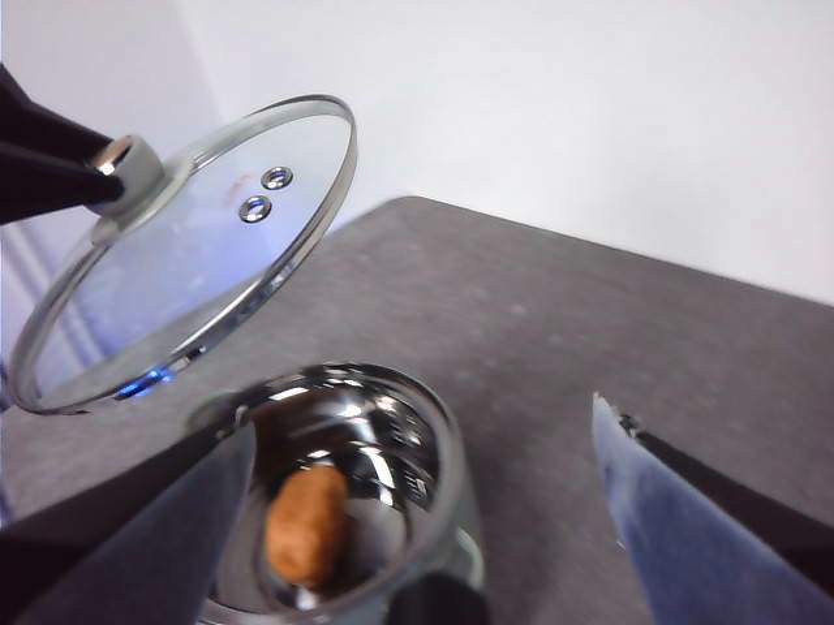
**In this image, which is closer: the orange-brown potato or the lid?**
lid

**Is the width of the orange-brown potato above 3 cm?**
Yes.

